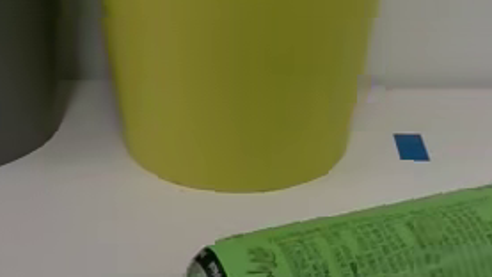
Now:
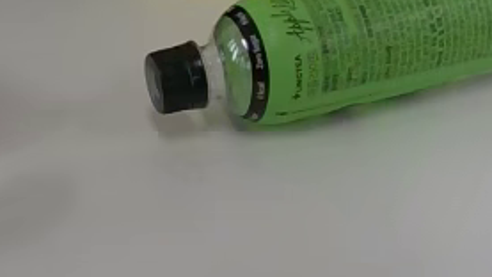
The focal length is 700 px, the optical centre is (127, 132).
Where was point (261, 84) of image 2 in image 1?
out of view
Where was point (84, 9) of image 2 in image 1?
[62, 201]
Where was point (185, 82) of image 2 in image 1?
out of view
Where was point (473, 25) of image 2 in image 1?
out of view
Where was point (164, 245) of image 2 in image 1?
out of view
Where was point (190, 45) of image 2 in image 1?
out of view
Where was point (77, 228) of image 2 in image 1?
out of view
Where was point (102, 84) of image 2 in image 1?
out of view
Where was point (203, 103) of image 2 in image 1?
out of view
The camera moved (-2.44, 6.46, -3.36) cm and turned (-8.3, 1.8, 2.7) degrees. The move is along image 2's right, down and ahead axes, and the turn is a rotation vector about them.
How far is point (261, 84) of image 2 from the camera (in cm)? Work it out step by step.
Same point in image 1: out of view, so can't triangulate
Depth ≈ 31.2 cm
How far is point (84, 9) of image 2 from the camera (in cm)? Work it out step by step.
Same point in image 1: (62, 201)
Lens distortion: small
With the camera's turn undone = (62, 201) rotated by (8.3, -1.8, -2.7) degrees = (41, 103)
Disparity in y = 103 - 9 = 94 px
Pixels from centre = 103 - 132 = -29 px
Depth = (focal length × move down - pixels from centre × move ahead) / disparity = (700 × 6.46 - (-29) × (-3.36)) / 94 = (4522 - 97.44) / 94 = 4424.56 / 94 = 47.1 cm
